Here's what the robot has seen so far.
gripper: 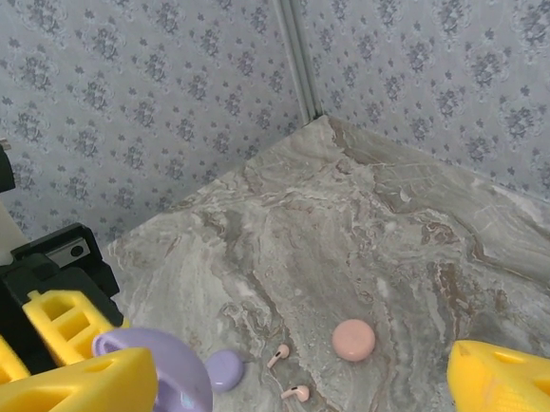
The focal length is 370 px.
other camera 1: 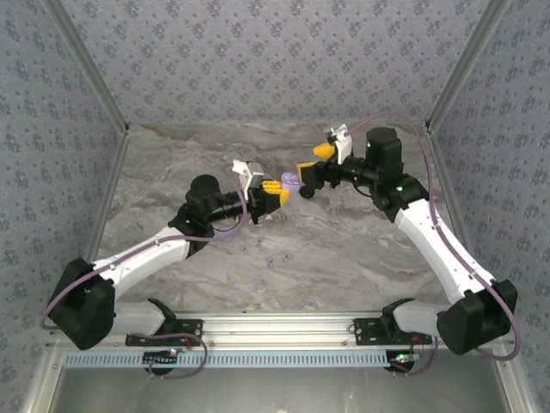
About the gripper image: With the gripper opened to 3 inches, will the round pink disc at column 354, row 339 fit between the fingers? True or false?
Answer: True
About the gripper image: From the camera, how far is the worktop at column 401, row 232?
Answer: 21.5 inches
